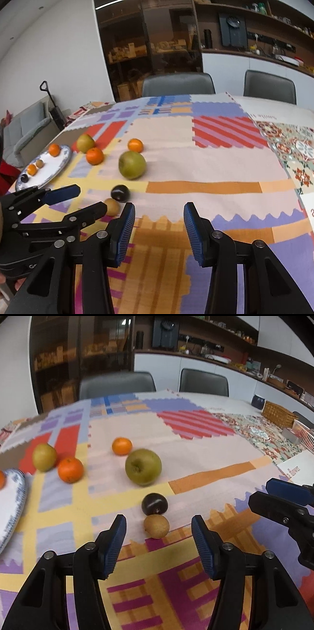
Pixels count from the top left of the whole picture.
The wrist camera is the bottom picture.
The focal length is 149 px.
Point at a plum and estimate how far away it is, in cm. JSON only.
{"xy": [155, 504], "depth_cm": 16.1}
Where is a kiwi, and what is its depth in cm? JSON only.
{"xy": [156, 526], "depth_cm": 14.4}
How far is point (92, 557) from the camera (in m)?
0.068
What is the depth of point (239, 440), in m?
0.334
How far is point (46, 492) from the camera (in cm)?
18.3
